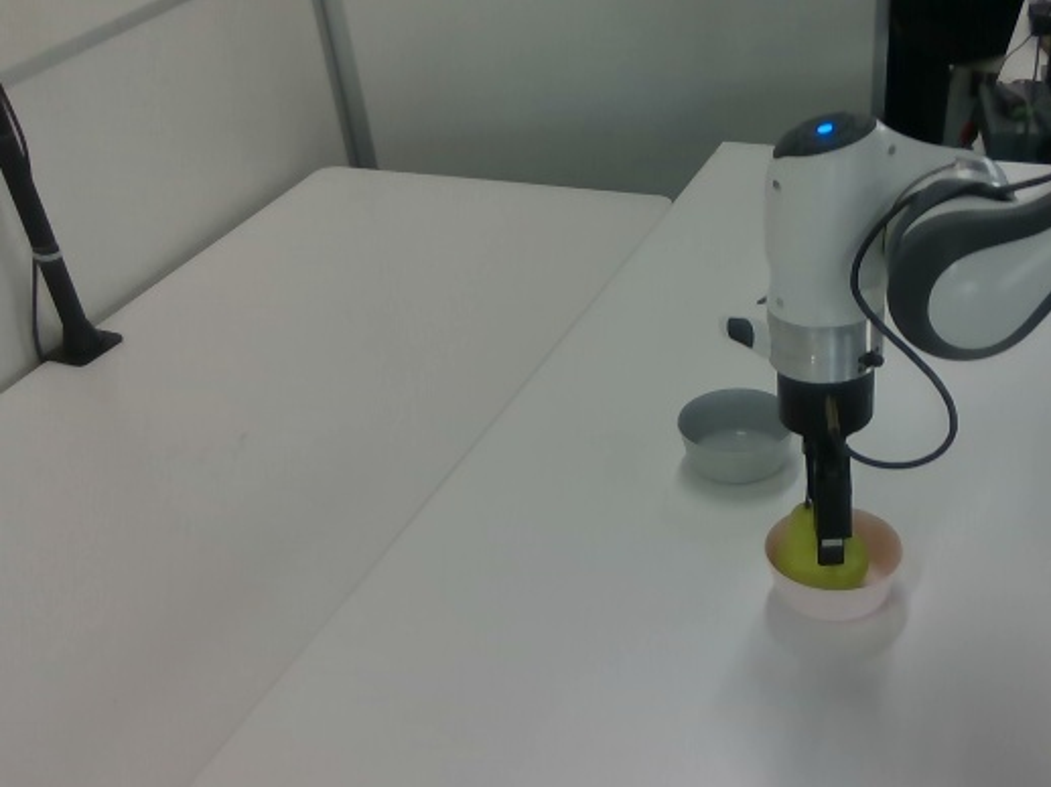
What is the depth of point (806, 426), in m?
0.941
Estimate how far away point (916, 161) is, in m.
0.835
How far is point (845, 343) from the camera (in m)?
0.887
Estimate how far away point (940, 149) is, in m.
0.853
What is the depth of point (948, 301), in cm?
76.9
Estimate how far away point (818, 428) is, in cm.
93.8
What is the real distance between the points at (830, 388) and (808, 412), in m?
0.028
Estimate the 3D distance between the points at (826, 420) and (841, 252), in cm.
14.2
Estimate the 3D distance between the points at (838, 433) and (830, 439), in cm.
0.8
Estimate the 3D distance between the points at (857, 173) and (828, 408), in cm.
18.4
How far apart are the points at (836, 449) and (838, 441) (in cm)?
0.7
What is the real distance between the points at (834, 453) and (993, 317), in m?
0.208
